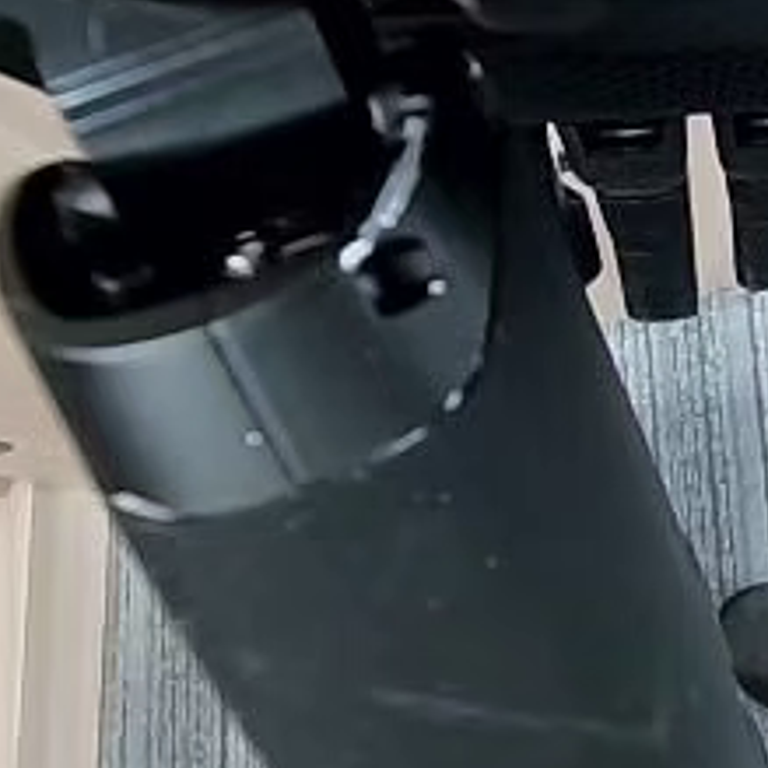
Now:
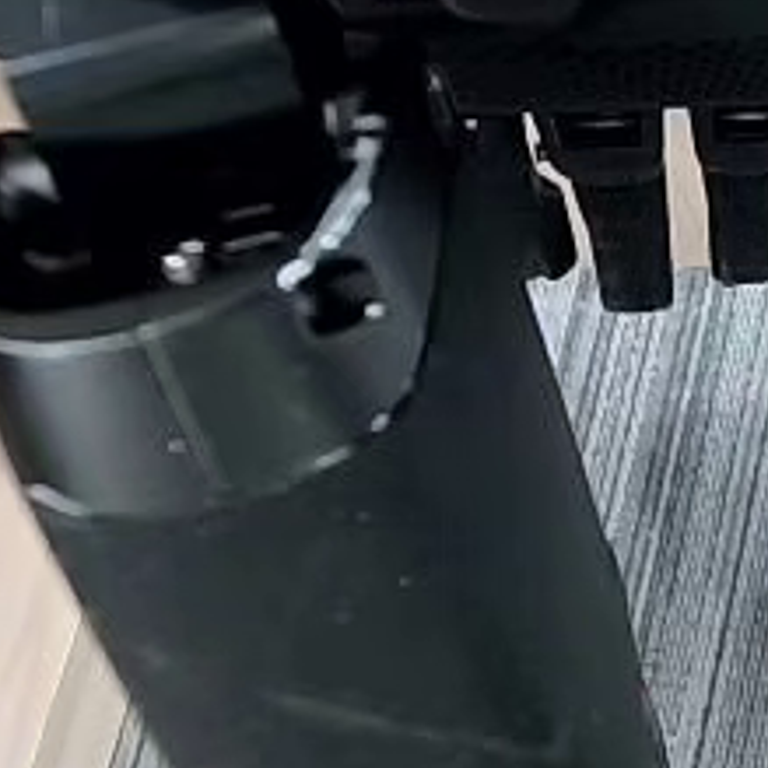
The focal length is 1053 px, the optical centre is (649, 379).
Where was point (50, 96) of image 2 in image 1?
on the gripper
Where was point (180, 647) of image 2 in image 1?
on the gripper
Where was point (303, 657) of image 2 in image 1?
on the gripper
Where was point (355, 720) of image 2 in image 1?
on the gripper
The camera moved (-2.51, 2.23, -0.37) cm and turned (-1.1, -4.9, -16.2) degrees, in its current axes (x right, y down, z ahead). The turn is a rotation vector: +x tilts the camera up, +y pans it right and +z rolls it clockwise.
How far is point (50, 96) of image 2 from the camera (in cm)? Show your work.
Match in image 1: it moves with the camera, so can't triangulate
Depth ≈ 6.1 cm
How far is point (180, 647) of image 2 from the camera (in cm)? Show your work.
Match in image 1: it moves with the camera, so can't triangulate
Depth ≈ 7.1 cm
